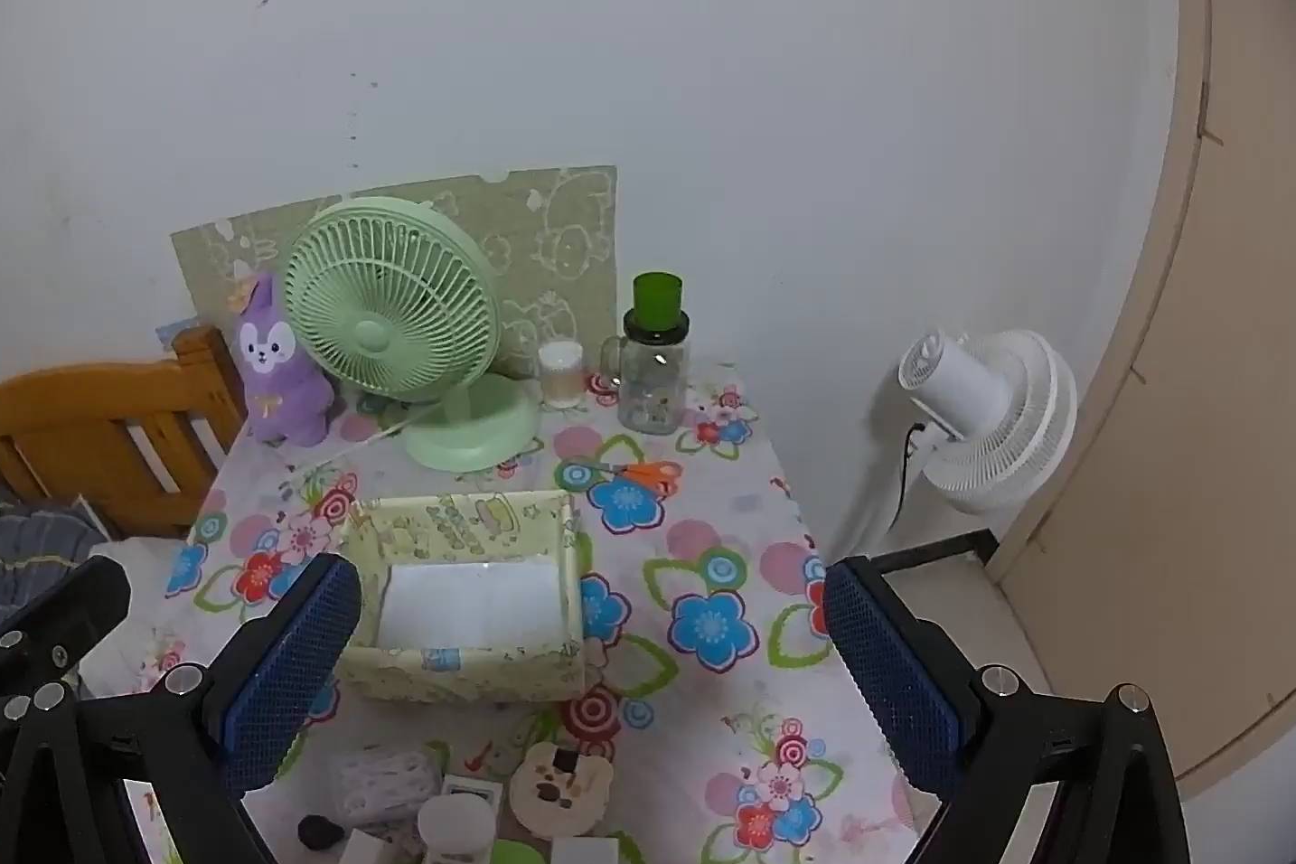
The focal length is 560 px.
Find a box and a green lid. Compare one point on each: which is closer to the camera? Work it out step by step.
Box: pixel (492, 600), depth: about 47.5 cm
Green lid: pixel (657, 289), depth: about 55.4 cm
Depths: 47.5 < 55.4
Answer: box
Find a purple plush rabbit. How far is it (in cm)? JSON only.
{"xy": [286, 388], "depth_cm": 61.5}
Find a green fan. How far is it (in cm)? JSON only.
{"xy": [391, 302], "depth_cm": 43.2}
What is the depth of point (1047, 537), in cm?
99.3
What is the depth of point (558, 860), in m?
0.281
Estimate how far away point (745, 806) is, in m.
0.322
